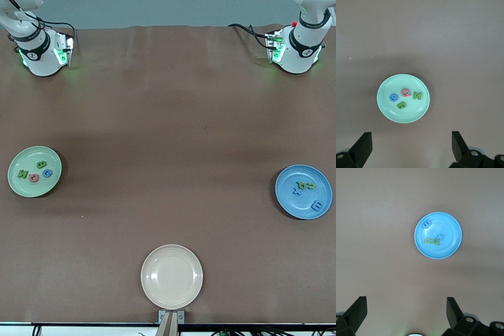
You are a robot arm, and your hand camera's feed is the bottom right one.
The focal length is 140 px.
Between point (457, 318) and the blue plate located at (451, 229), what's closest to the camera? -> point (457, 318)
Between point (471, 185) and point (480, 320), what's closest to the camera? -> point (471, 185)
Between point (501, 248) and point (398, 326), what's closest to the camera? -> point (501, 248)
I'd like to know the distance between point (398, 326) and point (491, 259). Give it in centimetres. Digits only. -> 56.3
